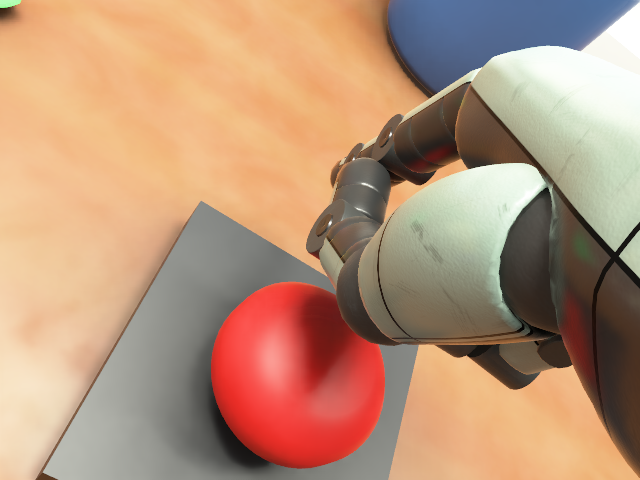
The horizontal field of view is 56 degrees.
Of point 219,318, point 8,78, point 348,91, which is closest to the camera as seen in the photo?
point 219,318

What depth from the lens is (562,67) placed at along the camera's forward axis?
10.7 cm

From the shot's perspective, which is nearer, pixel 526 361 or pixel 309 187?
pixel 526 361

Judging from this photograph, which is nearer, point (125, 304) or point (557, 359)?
point (557, 359)

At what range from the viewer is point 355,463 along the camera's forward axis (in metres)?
0.222

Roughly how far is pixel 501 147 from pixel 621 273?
4.5cm

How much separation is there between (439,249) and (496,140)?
27 millimetres

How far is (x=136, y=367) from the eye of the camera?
0.199 metres

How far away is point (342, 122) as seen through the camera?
1.081 ft

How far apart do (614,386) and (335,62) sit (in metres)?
0.306

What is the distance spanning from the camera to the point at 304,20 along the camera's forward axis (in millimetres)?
352

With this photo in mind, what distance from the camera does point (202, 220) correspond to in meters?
0.235

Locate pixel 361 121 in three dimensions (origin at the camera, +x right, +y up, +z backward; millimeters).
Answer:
(23, 66, -338)

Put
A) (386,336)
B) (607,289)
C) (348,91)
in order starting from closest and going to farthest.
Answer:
(607,289) → (386,336) → (348,91)

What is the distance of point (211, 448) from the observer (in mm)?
199

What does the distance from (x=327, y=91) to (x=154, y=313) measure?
0.577 ft

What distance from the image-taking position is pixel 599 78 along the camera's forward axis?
0.098 meters

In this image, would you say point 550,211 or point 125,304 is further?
point 125,304

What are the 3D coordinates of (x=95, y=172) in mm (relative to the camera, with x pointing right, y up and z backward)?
(-90, 27, -245)

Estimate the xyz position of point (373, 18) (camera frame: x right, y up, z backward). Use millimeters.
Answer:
(34, 141, -387)

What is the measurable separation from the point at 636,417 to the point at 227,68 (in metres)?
0.274

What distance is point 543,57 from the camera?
0.116 metres
